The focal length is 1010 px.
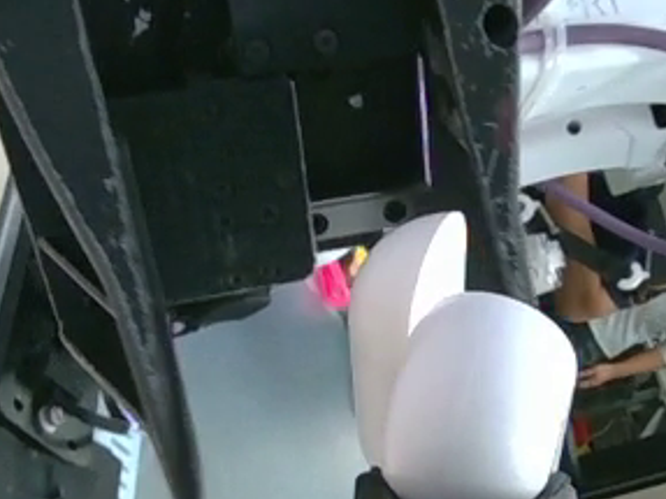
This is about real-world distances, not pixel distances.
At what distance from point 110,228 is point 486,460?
0.088m

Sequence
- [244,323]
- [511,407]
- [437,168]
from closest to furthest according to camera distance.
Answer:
[511,407], [437,168], [244,323]

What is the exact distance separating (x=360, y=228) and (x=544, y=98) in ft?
0.628

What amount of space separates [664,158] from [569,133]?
5.4 centimetres

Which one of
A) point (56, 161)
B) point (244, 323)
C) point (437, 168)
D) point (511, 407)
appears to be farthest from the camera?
point (244, 323)

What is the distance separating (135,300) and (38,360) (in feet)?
1.213

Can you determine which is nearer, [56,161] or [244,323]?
[56,161]

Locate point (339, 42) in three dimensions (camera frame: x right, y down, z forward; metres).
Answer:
(0.002, -0.044, 0.224)

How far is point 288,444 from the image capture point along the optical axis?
788 millimetres

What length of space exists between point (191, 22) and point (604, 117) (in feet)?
0.917

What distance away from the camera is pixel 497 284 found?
0.186m

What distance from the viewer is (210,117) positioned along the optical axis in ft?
0.741

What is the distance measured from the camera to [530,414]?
127 millimetres

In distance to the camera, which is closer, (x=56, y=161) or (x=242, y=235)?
(x=56, y=161)

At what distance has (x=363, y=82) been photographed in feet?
0.782

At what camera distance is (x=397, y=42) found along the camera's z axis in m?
0.226

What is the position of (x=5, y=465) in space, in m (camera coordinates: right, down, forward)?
(-0.153, 0.103, 0.490)

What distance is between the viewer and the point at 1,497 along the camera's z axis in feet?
1.573

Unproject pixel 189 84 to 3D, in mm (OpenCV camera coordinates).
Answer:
(-30, -35, 229)

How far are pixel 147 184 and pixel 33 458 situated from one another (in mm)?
321

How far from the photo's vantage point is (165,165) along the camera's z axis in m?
0.228

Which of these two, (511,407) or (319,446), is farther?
(319,446)

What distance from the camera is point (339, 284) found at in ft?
3.238
